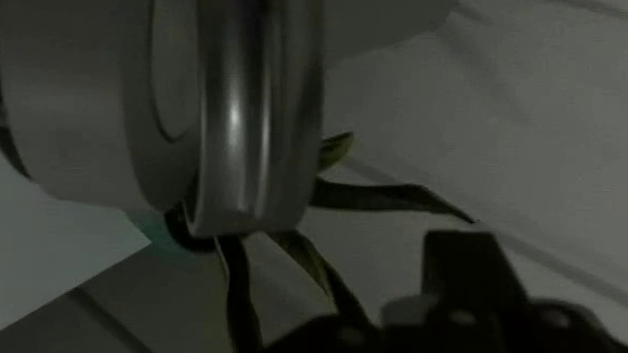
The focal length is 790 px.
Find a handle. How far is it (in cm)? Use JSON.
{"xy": [260, 40], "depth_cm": 17.9}
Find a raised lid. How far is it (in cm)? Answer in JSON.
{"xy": [87, 20], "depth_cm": 17.8}
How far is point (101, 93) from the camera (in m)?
0.184
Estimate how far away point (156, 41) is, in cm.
19.6
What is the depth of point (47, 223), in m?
0.643
